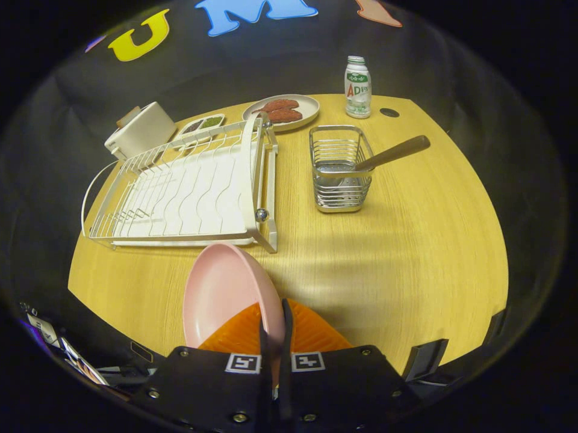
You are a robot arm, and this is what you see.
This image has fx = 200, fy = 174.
Operator: Who is nearer to the camera, the small divided dish at (201, 124) or the point at (175, 165)?
Robot: Going with the point at (175, 165).
Operator: Determine whether the point at (320, 86) is positioned farther from the camera than the white bottle at (357, 87). Answer yes or no.
Robot: yes
Operator: Estimate the true distance between the point at (320, 86) and the white bottle at (357, 87).
Robot: Best guess: 26.0 centimetres.
Operator: Which of the wooden table at (397, 252) and the point at (259, 323) is at the front, depth-wise?
Robot: The point at (259, 323), it seems.
